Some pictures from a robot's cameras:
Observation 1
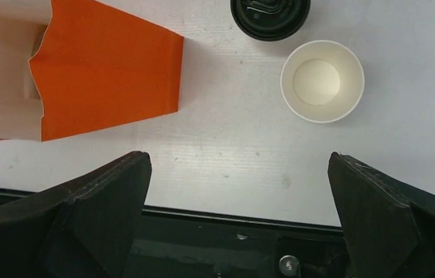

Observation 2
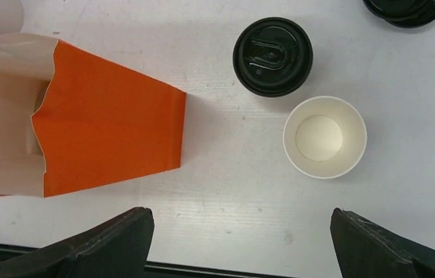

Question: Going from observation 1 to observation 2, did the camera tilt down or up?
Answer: Up.

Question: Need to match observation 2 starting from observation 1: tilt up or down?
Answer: Up.

